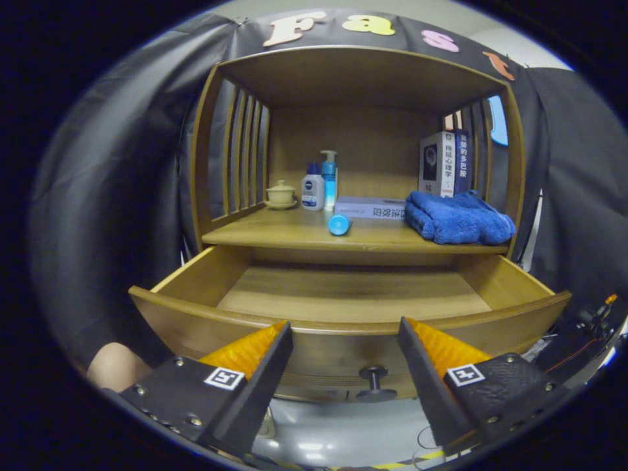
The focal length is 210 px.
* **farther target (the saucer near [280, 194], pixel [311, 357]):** the saucer near [280, 194]
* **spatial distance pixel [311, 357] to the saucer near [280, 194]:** 47.5 centimetres
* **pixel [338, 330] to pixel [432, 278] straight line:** 34.3 centimetres
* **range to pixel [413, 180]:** 58.4 centimetres
